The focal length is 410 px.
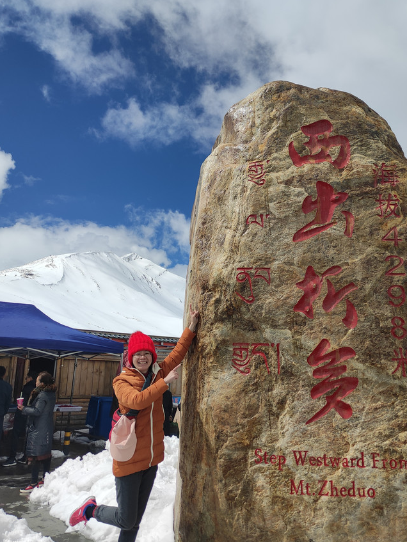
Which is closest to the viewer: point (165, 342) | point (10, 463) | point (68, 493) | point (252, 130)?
point (252, 130)

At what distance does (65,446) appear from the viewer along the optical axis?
29.4 ft

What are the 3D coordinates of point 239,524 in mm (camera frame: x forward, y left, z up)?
(3345, -289, -2013)

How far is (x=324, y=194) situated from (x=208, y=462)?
2601mm

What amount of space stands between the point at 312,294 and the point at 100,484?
366 centimetres

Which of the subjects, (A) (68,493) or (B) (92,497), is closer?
(B) (92,497)

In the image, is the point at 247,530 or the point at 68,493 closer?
the point at 247,530

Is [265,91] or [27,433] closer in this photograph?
[265,91]

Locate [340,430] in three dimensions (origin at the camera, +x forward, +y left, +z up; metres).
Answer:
(3.39, -1.12, -1.30)

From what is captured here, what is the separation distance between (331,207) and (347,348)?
4.22 feet

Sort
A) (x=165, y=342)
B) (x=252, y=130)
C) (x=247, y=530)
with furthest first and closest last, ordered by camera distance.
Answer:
(x=165, y=342) > (x=252, y=130) > (x=247, y=530)

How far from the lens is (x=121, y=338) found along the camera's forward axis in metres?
15.0

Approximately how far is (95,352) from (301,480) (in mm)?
6180

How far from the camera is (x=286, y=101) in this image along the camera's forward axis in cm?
413

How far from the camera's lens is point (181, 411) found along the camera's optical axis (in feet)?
13.6

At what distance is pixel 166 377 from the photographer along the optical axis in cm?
336

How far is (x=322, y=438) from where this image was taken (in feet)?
11.1

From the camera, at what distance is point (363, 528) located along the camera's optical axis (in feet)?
10.7

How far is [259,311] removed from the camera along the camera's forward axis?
3649mm

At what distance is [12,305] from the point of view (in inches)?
347

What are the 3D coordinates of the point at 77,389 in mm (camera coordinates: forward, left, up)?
(12851, 3861, -3627)

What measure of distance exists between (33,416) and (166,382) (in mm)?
3749

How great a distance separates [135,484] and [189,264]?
230 cm
